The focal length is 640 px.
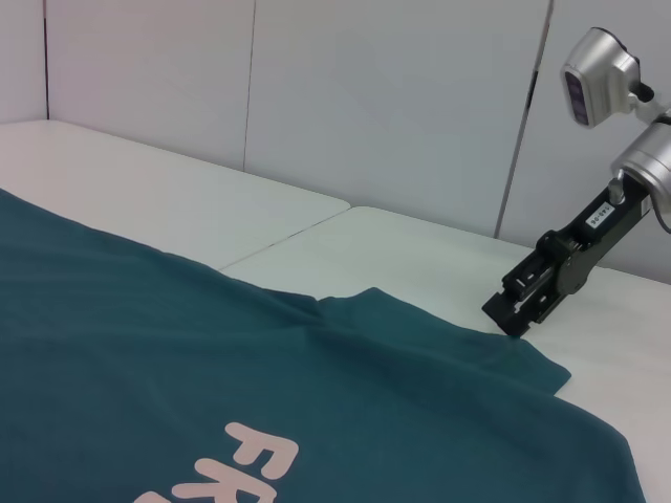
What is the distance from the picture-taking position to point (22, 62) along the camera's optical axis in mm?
1021

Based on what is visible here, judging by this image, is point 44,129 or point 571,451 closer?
point 571,451

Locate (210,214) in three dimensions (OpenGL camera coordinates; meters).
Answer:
(-0.140, 0.049, -0.758)

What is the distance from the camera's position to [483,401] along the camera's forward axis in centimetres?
43.6

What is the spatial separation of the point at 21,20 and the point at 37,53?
0.188 ft

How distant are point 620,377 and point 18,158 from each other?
0.77 meters

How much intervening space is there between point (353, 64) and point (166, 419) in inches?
23.00

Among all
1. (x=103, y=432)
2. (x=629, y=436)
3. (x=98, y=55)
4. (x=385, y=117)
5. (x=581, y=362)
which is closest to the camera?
(x=103, y=432)

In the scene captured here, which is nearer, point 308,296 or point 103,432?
point 103,432

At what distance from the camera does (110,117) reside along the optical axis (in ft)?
3.43

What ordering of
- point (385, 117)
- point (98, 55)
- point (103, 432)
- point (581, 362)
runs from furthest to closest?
point (98, 55), point (385, 117), point (581, 362), point (103, 432)

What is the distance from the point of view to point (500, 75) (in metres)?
0.76

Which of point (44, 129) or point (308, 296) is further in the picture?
point (44, 129)

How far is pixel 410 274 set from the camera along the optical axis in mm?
664

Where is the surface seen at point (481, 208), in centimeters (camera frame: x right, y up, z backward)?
(19.6, 6.1, -81.8)

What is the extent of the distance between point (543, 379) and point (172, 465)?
284mm

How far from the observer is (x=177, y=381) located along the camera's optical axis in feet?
1.38

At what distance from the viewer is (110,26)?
0.99 metres

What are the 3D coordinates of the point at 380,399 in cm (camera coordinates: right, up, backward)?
(3.5, -9.7, -43.1)

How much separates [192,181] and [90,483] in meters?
0.59

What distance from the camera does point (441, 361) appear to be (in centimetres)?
46.4

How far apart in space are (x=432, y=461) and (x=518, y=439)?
0.07 metres

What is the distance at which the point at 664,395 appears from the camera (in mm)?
499
